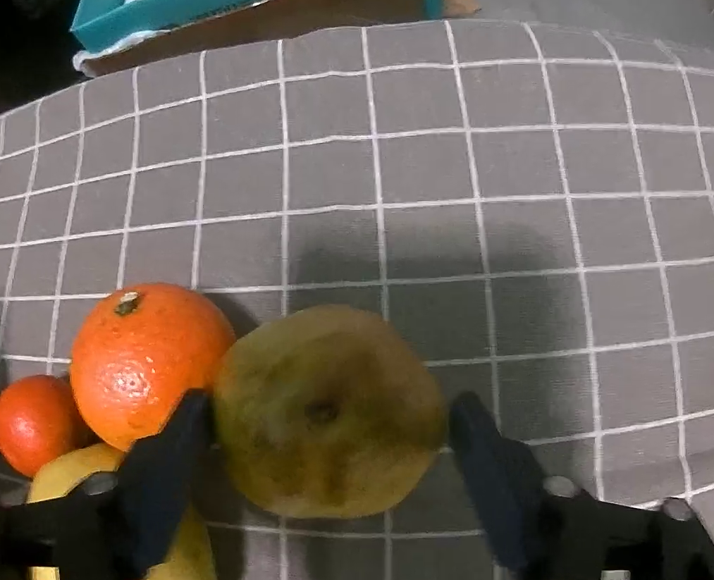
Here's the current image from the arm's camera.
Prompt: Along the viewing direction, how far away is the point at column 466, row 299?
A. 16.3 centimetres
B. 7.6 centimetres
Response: A

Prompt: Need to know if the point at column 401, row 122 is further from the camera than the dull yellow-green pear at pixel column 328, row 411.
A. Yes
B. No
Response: A

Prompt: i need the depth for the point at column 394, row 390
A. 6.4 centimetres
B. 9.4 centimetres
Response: B

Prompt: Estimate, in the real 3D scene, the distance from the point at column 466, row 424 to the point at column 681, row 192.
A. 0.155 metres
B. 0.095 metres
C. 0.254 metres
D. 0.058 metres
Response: A

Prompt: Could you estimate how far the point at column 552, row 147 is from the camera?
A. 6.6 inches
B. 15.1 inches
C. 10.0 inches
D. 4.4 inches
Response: A

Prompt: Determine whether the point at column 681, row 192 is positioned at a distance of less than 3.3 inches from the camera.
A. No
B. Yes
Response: A

